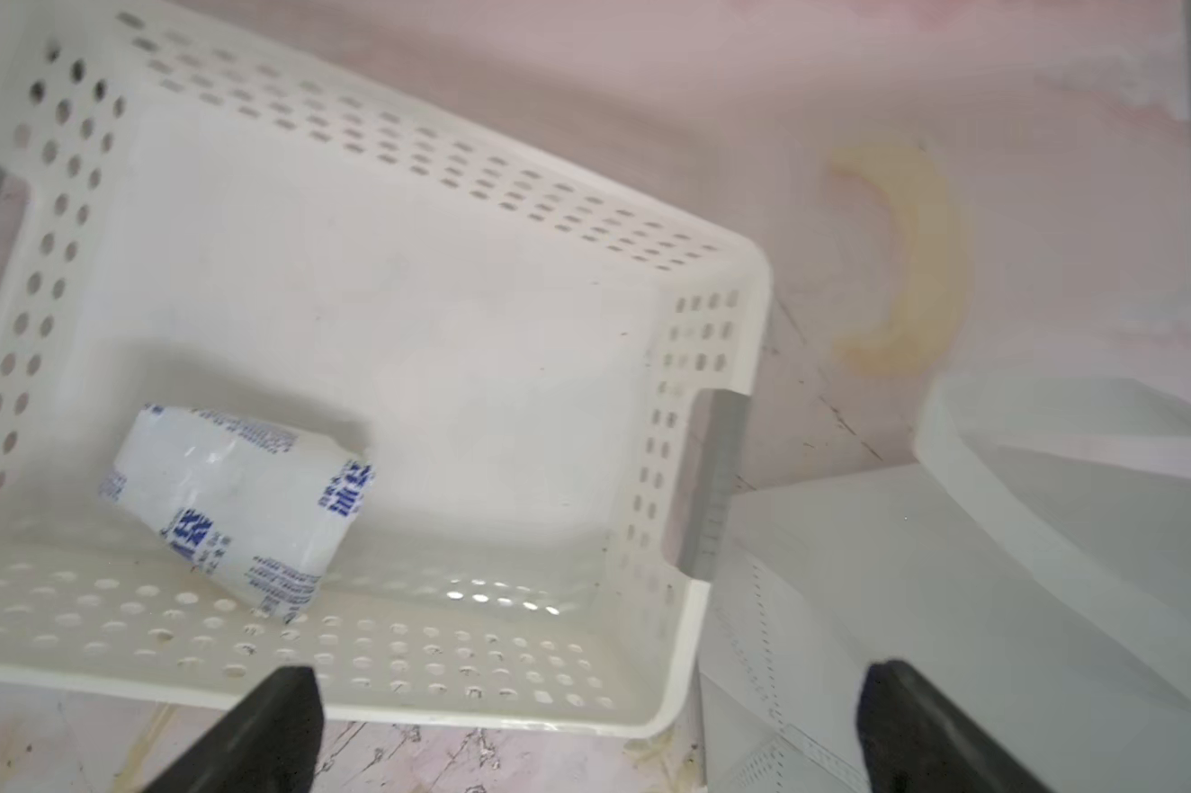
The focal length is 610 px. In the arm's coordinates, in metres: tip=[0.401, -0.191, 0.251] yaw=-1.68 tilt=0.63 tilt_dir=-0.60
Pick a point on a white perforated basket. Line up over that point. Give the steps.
White perforated basket: pixel (299, 252)
Going straight down, the gripper lands at: (445, 498)
Offset right in the picture ≈ -0.069 m
Offset up in the picture ≈ 0.110 m
Picture right, in the arm's axes = (cos(yaw), sin(yaw)) = (cos(-1.68), sin(-1.68)) = (-0.109, -0.994)
Picture up, in the arm's axes = (-sin(yaw), cos(yaw)) = (0.994, -0.109)
Move = offset right * picture right + offset up * picture up = -0.069 * (-0.109, -0.994) + 0.110 * (0.994, -0.109) = (0.117, 0.057) m
New position = tip + move = (0.401, -0.191) + (0.117, 0.057) = (0.518, -0.134) m
Distance to move = sqrt(0.117^2 + 0.057^2) = 0.130 m
Lined up to begin with (within 0.02 m)? 0.130 >= 0.02, so no
